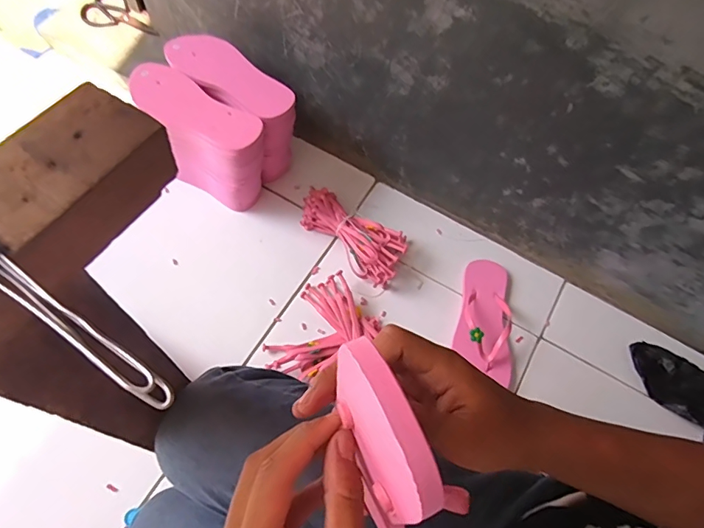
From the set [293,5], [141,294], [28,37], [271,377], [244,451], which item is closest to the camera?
[244,451]

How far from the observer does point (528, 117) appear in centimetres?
62.5

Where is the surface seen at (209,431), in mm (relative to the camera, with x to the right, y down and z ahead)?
(-115, 135, 372)

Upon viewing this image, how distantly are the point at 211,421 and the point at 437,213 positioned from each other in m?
0.62

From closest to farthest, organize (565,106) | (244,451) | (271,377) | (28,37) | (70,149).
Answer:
(70,149), (244,451), (271,377), (565,106), (28,37)

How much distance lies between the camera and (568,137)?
615 millimetres

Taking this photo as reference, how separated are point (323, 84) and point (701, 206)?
23.07 inches

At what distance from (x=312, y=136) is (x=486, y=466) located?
0.75m

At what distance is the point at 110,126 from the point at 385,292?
0.61 meters

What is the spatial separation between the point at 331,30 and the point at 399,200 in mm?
325

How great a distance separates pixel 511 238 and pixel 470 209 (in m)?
0.09

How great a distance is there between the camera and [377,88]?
0.73 m

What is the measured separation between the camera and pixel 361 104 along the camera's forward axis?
0.78 m

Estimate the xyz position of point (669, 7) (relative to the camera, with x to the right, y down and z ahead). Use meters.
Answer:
(0.306, -0.247, 0.442)

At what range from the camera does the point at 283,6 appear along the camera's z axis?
0.71 m

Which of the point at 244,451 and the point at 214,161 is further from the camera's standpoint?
the point at 214,161

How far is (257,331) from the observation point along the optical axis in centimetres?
76.3

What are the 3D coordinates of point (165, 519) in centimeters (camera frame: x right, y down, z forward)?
(-19.5, 26.7, 48.0)

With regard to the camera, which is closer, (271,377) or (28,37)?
(271,377)

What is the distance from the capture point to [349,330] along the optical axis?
0.74 metres

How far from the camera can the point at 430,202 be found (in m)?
0.87

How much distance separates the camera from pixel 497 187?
29.70 inches
